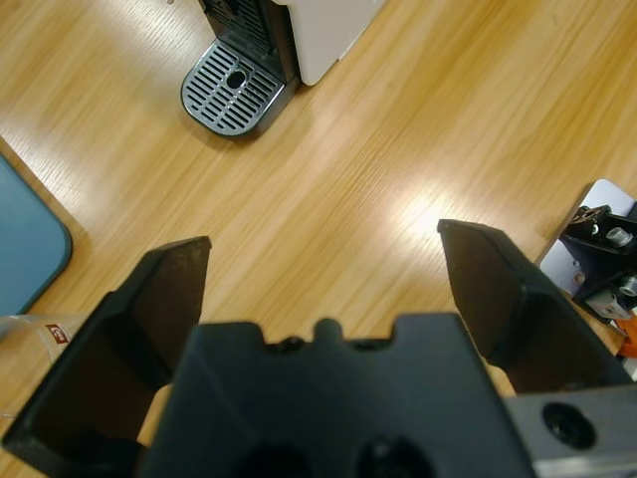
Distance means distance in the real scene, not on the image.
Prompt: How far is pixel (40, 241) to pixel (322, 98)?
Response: The distance is about 31.8 cm.

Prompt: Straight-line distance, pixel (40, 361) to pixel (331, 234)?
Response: That's roughly 31.5 cm.

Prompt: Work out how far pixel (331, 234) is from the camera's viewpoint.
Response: Approximately 28.6 cm.

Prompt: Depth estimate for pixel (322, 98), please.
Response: That's 29.6 cm.

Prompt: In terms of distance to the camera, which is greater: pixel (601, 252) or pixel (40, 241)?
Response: My answer is pixel (40, 241).

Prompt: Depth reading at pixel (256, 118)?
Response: About 27.0 cm.

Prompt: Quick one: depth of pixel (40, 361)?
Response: That's 28.5 cm.

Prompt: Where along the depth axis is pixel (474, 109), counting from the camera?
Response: Roughly 28.8 cm from the viewpoint.

